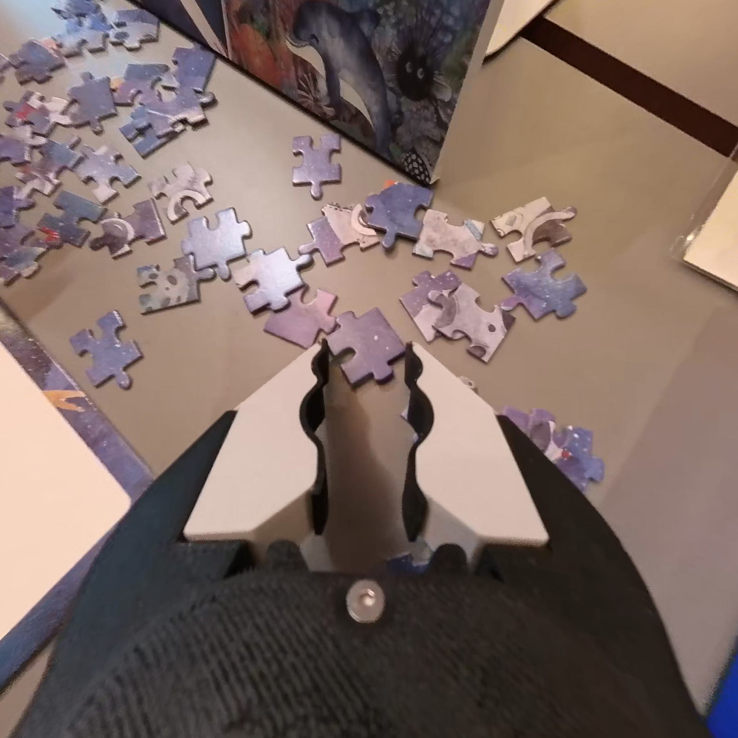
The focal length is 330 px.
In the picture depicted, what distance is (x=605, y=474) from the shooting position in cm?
14.0

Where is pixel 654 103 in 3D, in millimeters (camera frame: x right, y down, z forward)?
(157, -146, 184)

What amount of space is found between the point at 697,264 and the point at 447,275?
0.117m

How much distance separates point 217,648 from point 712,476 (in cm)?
19.0

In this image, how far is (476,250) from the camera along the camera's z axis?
169 mm

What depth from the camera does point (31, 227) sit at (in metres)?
0.187

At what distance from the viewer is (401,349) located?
6.21 inches

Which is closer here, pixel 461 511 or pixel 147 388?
pixel 461 511

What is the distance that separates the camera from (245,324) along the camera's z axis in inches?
6.57

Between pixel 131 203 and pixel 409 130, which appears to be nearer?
pixel 409 130

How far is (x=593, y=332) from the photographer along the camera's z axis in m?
0.156

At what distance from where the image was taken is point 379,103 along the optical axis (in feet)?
0.540

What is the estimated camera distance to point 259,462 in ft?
0.252

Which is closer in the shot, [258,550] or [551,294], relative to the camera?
[258,550]

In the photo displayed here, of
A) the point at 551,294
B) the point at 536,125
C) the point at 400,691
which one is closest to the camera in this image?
the point at 400,691

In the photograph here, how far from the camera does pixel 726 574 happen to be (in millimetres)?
129

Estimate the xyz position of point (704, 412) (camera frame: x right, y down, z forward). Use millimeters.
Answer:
(147, 19, 144)

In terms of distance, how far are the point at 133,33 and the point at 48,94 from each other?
0.067m

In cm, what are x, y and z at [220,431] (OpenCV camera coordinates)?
(-3.9, 1.7, 8.6)

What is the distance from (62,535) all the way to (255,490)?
0.478 ft

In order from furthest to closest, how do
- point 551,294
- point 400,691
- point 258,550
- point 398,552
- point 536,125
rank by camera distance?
point 536,125 → point 551,294 → point 398,552 → point 258,550 → point 400,691

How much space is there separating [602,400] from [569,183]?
115mm

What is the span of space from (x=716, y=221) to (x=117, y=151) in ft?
1.067
